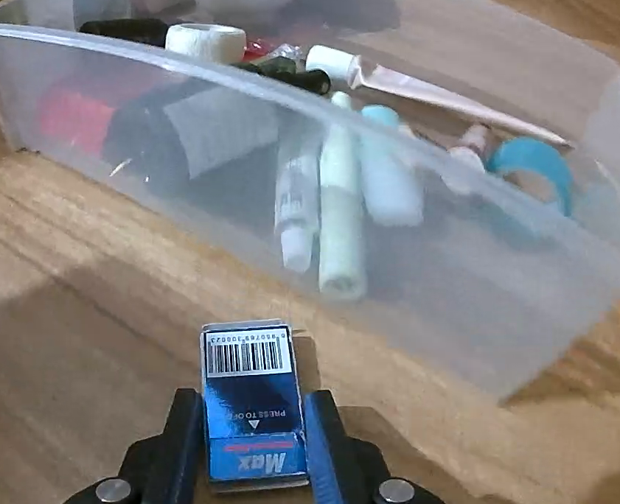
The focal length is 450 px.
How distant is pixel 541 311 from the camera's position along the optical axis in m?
0.100

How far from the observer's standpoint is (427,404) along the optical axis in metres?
0.133

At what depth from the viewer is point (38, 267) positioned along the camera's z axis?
15.1 centimetres

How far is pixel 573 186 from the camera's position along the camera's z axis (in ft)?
0.532

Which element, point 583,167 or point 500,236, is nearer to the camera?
point 500,236

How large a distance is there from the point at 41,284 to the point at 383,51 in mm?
206

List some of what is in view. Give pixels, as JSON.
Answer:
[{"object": "clear plastic bin", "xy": [619, 188]}]

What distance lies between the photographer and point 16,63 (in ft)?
0.468

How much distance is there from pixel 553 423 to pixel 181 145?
0.151 meters

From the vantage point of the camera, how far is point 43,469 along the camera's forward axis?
10.4 centimetres

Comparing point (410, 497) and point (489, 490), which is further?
point (489, 490)

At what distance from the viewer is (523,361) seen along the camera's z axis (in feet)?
0.378

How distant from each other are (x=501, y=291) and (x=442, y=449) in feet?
0.174

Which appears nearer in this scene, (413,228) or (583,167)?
(413,228)

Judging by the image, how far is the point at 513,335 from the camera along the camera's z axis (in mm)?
111

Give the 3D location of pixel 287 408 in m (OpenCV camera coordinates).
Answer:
(-0.006, 0.042, 0.119)

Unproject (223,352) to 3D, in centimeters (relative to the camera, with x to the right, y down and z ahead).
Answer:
(-2.5, 2.9, 12.8)

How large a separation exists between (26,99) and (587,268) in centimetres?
20.6
